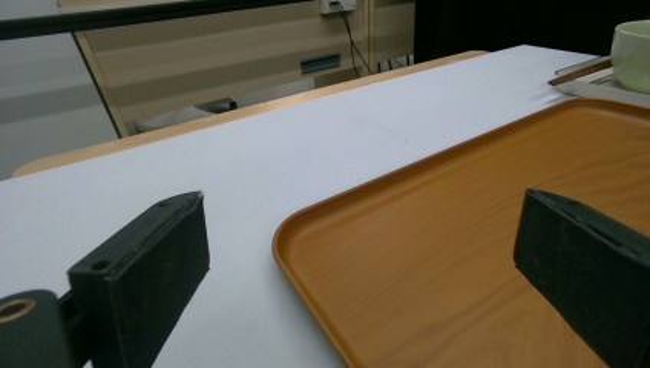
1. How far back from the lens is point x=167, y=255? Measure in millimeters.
~74 millimeters.
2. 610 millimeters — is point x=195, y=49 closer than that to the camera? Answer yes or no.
No.
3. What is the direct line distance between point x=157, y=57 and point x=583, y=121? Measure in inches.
~50.9 inches.
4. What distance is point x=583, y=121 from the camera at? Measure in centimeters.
~32.5 centimeters.
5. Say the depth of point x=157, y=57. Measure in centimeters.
~119.9 centimeters.
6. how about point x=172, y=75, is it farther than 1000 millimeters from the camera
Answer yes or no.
Yes.
